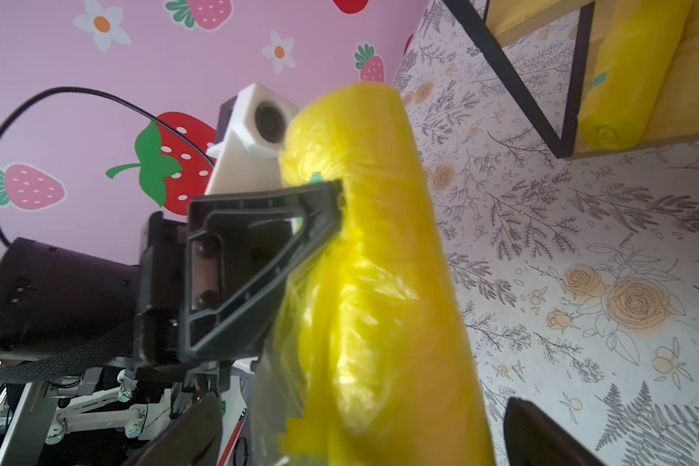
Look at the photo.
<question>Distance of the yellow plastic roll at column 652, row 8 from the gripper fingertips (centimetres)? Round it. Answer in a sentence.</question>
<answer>Measured from the fingertips, the yellow plastic roll at column 652, row 8 is 37 centimetres away.</answer>
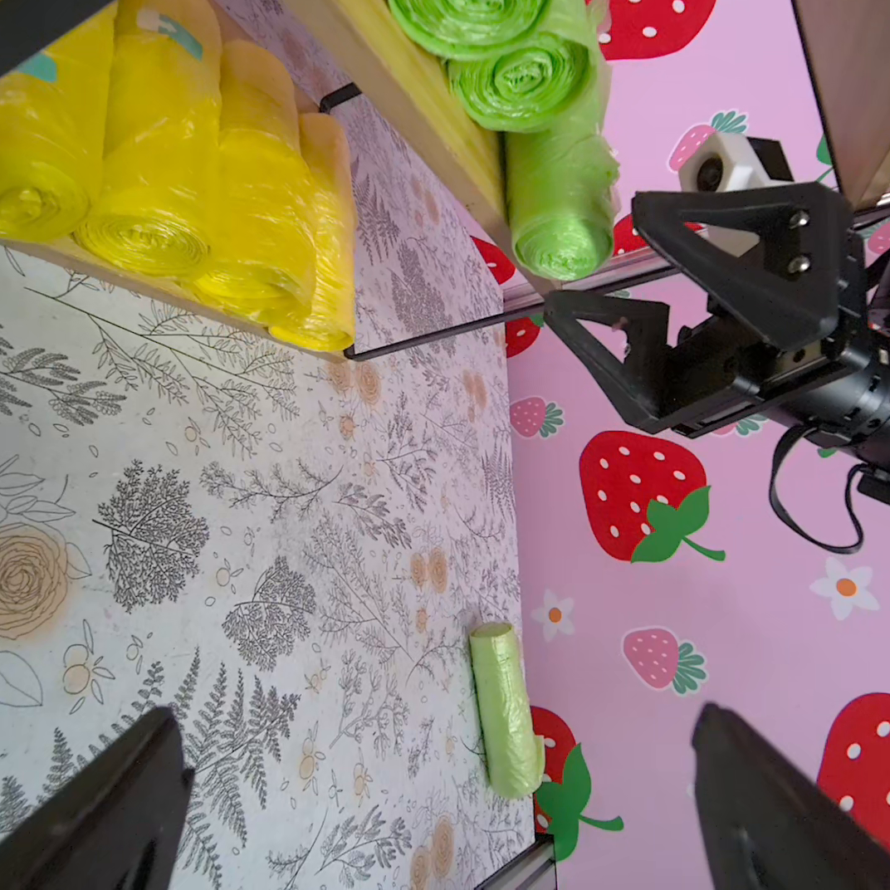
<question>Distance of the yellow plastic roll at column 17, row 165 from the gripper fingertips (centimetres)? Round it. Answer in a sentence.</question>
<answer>Measured from the fingertips, the yellow plastic roll at column 17, row 165 is 20 centimetres away.</answer>
